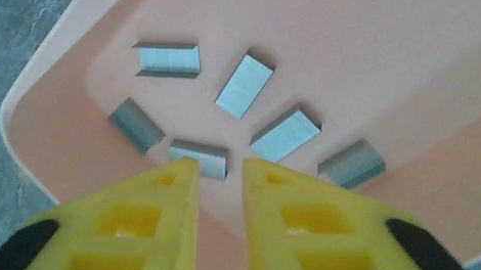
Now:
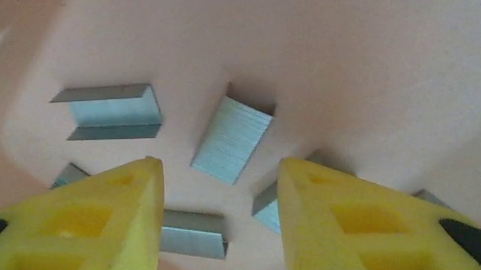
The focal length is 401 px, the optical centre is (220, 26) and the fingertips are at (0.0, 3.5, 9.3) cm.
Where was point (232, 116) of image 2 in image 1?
[248, 69]
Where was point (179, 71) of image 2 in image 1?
[218, 36]
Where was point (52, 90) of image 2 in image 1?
[131, 42]
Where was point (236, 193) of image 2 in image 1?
[241, 129]
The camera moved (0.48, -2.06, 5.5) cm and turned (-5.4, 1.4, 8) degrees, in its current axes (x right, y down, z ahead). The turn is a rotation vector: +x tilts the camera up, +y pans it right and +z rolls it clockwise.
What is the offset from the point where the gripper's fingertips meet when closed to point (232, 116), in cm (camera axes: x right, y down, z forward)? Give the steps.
Same point in image 1: (248, 69)
Lens distortion: small
With the camera's turn undone = (248, 69) rotated by (5.4, -1.4, -8) degrees = (241, 28)
Parallax in y = 28 − 116 = -88 px
Pixels from centre = 28 − 26 = 2 px
Depth = (focal length × move down − pixels from centre × move ahead) / parallax = (401 × (-2.06) − 2 × 5.5) / (-88) = (-826.06 − 11) / (-88) = -837.06 / (-88) = 9.5 cm
Right of the camera = (x − centre x) × depth / focal length = (232 − 220) × 9.5 / 401 = 0.3 cm
Down from the camera = (y − centre y) × depth / focal length = (116 − 26) × 9.5 / 401 = 2.1 cm
From the fingertips = (right, down, depth) − fingertips = (0.3, 2.1, 9.5) − (0.0, 3.5, 9.3) = (0.3, -1.4, 0.2) cm
Between the fingers? maybe
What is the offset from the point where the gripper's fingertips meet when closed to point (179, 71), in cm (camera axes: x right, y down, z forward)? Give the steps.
Same point in image 1: (218, 36)
Lens distortion: small
With the camera's turn undone = (218, 36) rotated by (5.4, -1.4, -8) degrees = (207, -1)
Parallax in y = -1 − 71 = -72 px
Pixels from centre = -1 − 26 = -27 px
Depth = (focal length × move down − pixels from centre × move ahead) / parallax = (401 × (-2.06) − (-27) × 5.5) / (-72) = (-826.06 − (-148.5)) / (-72) = -677.56 / (-72) = 9.4 cm
Right of the camera = (x − centre x) × depth / focal length = (179 − 220) × 9.4 / 401 = -1.0 cm
Down from the camera = (y − centre y) × depth / focal length = (71 − 26) × 9.4 / 401 = 1.1 cm
From the fingertips = (right, down, depth) − fingertips = (-1.0, 1.1, 9.4) − (0.0, 3.5, 9.3) = (-1.0, -2.4, 0.1) cm
Between the fingers? no
